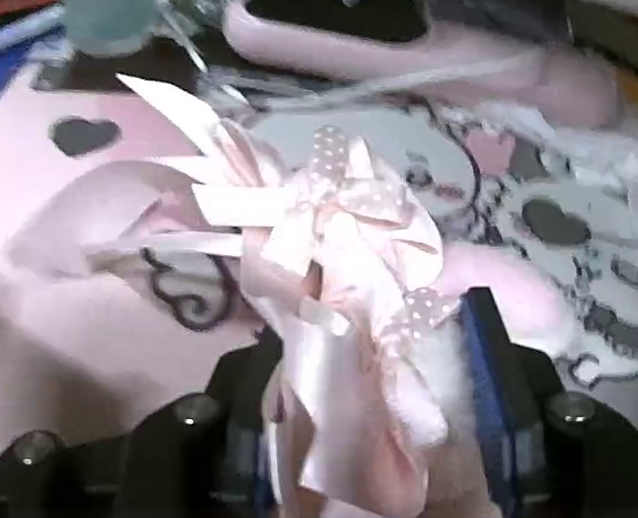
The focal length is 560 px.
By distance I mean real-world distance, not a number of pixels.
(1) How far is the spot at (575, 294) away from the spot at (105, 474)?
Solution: Roughly 16.3 cm.
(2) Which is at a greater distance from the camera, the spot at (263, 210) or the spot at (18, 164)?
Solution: The spot at (18, 164) is the farther one.
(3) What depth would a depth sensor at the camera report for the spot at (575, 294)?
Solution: Depth: 18.2 cm.
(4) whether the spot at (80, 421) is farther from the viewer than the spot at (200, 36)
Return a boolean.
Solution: false
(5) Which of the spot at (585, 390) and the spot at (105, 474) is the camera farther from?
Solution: The spot at (585, 390).
